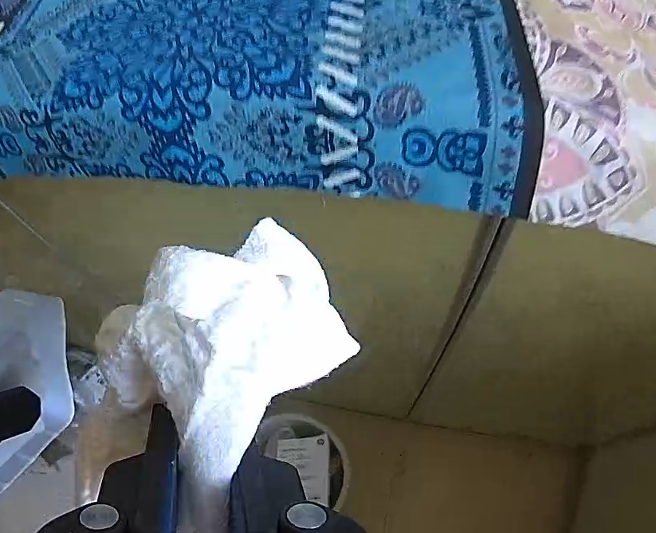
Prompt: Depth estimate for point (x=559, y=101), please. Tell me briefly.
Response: The depth at point (x=559, y=101) is 14 cm.

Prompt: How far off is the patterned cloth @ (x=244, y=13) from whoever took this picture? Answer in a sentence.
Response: The camera sees the patterned cloth @ (x=244, y=13) at a depth of 17 cm.

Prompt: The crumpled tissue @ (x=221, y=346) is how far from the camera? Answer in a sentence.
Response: The crumpled tissue @ (x=221, y=346) lies at roughly 10 cm from the camera.

